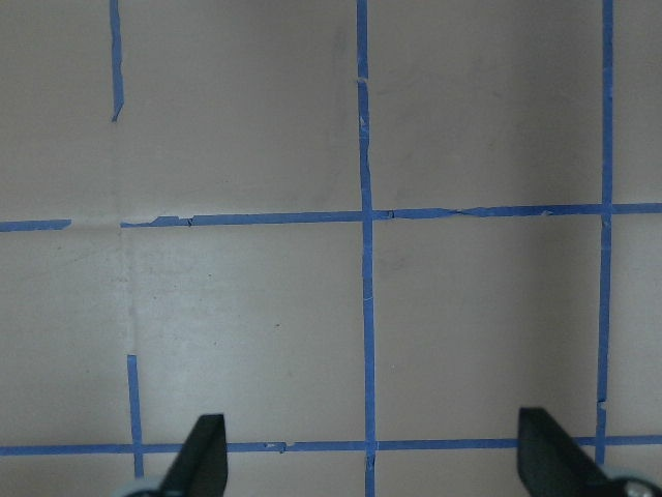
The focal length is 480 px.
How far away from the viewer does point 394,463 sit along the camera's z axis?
0.504 meters

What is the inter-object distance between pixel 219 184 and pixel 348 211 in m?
0.132

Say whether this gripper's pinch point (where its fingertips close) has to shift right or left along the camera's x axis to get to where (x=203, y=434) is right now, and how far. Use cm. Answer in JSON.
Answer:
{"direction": "left", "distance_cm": 4.7}

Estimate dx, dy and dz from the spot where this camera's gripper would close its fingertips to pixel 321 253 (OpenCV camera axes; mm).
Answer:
(-24, -53, 328)

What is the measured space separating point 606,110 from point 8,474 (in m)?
0.728

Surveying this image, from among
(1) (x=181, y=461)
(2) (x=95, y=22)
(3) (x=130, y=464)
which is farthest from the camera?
(3) (x=130, y=464)

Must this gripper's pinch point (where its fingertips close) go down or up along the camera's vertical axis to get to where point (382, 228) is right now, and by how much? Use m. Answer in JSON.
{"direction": "up", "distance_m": 0.078}

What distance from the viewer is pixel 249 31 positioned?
0.473 m

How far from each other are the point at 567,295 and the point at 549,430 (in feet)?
1.315

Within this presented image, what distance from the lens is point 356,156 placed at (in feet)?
1.575

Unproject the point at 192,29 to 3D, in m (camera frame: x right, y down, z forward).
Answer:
(-0.138, -0.216, 0.474)

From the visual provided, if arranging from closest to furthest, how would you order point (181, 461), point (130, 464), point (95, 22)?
point (181, 461) → point (95, 22) → point (130, 464)

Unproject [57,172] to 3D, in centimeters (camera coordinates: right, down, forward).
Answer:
(-28.0, -7.7, 48.8)

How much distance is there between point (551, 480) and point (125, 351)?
18.47 inches

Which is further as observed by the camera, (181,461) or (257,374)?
(257,374)

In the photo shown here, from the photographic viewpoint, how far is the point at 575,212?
1.573ft

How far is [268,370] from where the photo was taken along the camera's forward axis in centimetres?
50.0

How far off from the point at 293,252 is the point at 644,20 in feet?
1.349

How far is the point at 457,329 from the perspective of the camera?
49.2cm

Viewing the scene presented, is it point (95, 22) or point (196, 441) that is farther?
point (95, 22)

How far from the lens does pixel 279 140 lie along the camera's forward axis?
0.481 metres

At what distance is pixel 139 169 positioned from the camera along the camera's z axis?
48.6cm

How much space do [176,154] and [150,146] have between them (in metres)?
0.027

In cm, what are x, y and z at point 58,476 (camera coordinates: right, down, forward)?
(-29.5, 24.5, 51.4)

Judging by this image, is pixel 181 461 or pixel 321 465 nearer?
pixel 181 461

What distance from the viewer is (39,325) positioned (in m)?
0.501

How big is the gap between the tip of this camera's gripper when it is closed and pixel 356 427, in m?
0.366
